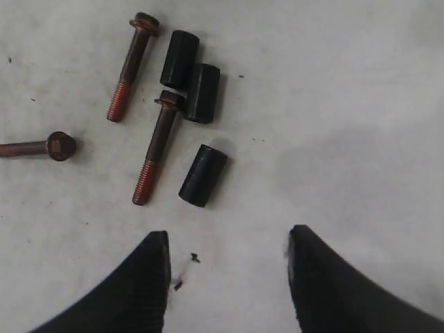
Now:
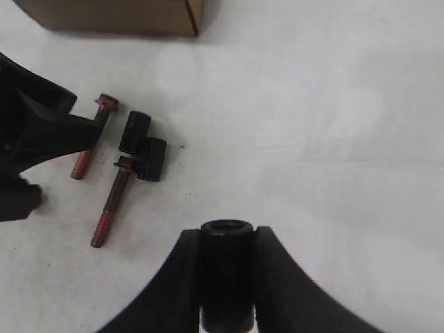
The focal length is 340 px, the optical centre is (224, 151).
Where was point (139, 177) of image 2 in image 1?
[186, 117]
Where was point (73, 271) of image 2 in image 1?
[113, 231]
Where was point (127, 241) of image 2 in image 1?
[175, 198]
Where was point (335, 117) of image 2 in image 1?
out of view
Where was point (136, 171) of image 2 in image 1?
[182, 108]
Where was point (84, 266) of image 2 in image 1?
[126, 226]
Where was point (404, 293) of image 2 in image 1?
out of view
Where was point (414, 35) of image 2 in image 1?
out of view
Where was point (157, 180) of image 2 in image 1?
[210, 120]
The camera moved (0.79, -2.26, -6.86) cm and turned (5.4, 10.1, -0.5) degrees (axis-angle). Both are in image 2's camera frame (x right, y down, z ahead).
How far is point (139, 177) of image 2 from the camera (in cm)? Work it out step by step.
Same point in image 1: (186, 117)
Lens distortion: small
Corrected for the turn = (186, 117) rotated by (-5.4, -10.1, 0.5) degrees = (124, 148)
Disparity in y = 148 − 177 = -29 px
Pixels from centre = 148 − 151 = -3 px
Depth = (focal length × move down − pixels from centre × move ahead) ÷ disparity = (340 × (-2.26) − (-3) × (-6.86)) ÷ (-29) = (-768.4 − 20.58) ÷ (-29) = -788.98 ÷ (-29) = 27.2 cm
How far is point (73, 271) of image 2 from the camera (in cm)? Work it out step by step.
Same point in image 1: (113, 231)
Lens distortion: small
Corrected for the turn = (113, 231) rotated by (-5.4, -10.1, 0.5) degrees = (36, 272)
Disparity in x = 36 − 73 = -37 px
Pixels from centre = 36 − 224 = -188 px
Depth = (focal length × move right − pixels from centre × move ahead) ÷ disparity = (340 × 0.79 − (-188) × (-6.86)) ÷ (-37) = (268.6 − 1289.68) ÷ (-37) = -1021.08 ÷ (-37) = 27.6 cm
